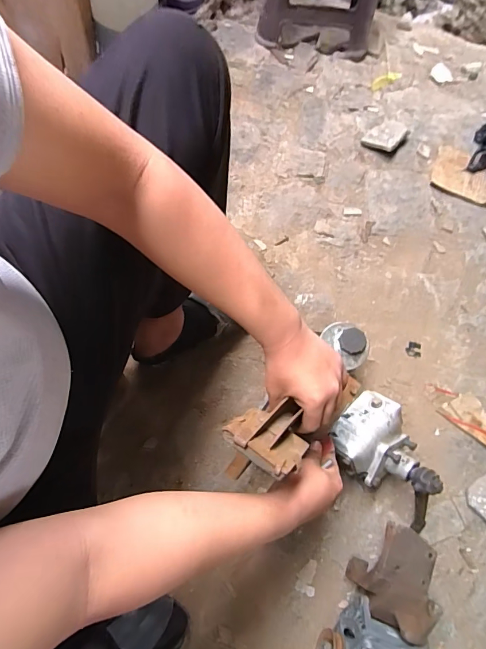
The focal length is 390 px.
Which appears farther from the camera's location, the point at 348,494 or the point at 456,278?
the point at 456,278

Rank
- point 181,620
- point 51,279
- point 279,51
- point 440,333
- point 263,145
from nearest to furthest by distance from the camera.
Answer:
point 51,279 → point 181,620 → point 440,333 → point 263,145 → point 279,51

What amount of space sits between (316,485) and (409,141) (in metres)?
1.001

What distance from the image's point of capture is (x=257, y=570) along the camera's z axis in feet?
2.283

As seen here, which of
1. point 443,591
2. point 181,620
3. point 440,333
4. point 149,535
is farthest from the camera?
point 440,333

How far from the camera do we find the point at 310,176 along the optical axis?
3.538 feet

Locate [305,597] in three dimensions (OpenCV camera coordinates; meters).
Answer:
(0.112, 0.503, 0.669)

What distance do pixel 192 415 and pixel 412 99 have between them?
1.089 m

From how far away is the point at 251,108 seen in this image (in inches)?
45.33

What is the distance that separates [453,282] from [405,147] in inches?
15.92

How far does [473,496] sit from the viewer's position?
2.496 feet

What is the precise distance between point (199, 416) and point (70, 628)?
515mm

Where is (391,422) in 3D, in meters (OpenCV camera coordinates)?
(0.257, 0.181, 0.699)

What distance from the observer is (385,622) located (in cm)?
60.3

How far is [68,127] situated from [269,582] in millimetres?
756

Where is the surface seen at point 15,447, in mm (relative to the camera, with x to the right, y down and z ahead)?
(-199, 109, 313)

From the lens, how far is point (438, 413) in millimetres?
848

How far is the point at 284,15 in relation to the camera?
1228 millimetres

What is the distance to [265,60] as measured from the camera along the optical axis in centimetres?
124.1

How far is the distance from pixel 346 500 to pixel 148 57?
0.750 metres

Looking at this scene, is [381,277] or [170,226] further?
[381,277]

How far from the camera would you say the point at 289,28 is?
1263 millimetres

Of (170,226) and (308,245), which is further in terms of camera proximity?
(308,245)
